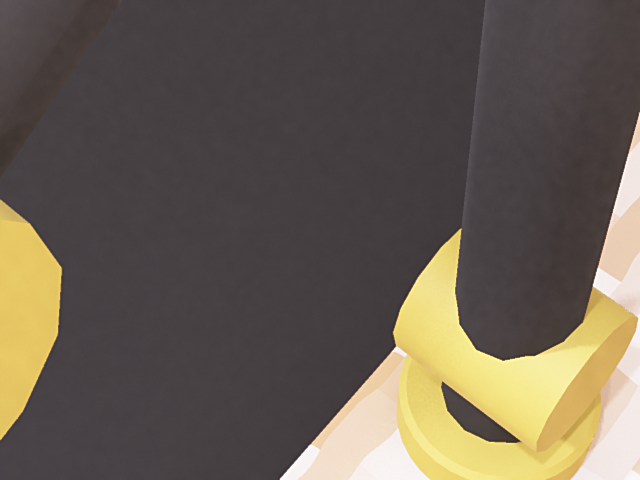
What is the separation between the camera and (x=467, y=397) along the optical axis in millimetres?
766

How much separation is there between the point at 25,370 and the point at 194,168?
1.66 metres

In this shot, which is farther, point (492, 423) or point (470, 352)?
point (492, 423)

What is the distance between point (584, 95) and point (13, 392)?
1.014 feet

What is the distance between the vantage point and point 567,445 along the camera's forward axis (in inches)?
31.78

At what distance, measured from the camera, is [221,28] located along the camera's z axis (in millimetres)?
2090

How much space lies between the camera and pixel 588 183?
0.59 metres

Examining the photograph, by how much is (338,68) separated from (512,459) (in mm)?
1304

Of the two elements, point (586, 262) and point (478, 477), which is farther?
point (478, 477)

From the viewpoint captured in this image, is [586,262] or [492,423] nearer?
[586,262]

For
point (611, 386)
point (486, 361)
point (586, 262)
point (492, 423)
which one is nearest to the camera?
point (586, 262)

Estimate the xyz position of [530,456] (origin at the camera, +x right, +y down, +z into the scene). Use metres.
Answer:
(0.118, 0.122, 0.803)

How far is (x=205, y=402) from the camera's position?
1.74 m

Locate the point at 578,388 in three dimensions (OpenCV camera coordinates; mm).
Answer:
(134, 77, 740)

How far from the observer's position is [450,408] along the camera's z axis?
0.81 meters

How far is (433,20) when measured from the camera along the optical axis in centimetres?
210.5

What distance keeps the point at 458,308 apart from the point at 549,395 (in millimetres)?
64

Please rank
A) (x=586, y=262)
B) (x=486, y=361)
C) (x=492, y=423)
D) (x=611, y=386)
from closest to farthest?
(x=586, y=262), (x=486, y=361), (x=492, y=423), (x=611, y=386)

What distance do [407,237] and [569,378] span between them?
1.17 meters

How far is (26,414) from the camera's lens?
5.677 ft

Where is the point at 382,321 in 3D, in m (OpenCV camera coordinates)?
(0.079, 0.103, 1.811)

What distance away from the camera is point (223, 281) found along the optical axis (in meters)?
1.84

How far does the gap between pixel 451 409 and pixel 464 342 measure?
8.4 cm
